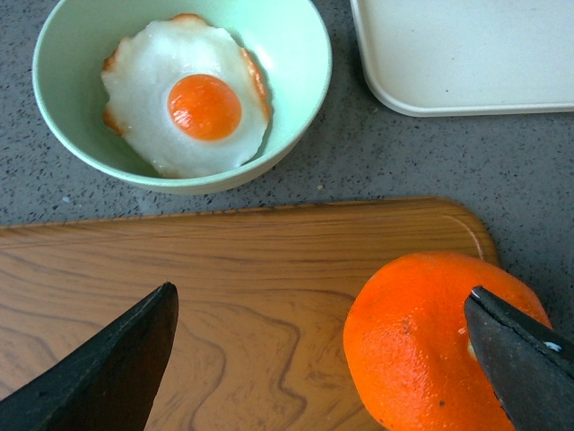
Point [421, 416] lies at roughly 0.110 meters from the camera.
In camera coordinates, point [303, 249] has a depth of 0.180 meters.
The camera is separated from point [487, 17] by 0.255 meters.
